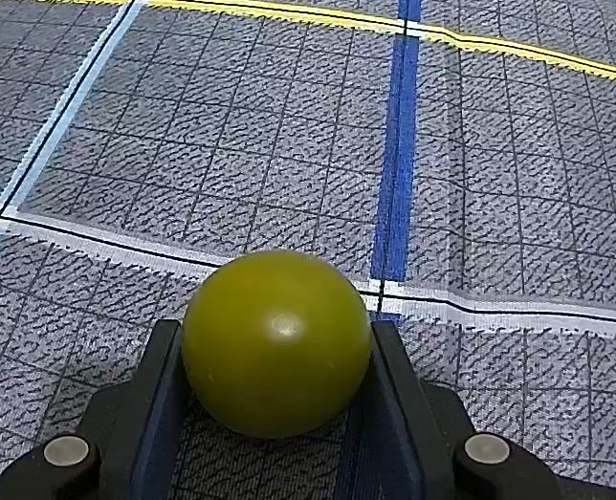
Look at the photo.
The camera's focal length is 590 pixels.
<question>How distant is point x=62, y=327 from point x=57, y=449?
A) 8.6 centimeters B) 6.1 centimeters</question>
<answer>B)</answer>
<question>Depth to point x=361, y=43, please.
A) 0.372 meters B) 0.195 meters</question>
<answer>B)</answer>
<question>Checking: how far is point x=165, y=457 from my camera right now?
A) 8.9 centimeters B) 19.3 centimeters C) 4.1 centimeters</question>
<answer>A)</answer>
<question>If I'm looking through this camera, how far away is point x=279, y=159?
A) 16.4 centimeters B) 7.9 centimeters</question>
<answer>A)</answer>
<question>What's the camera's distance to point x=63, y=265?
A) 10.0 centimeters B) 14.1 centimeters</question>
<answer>B)</answer>
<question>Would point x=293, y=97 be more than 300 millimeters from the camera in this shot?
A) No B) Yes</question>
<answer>A)</answer>
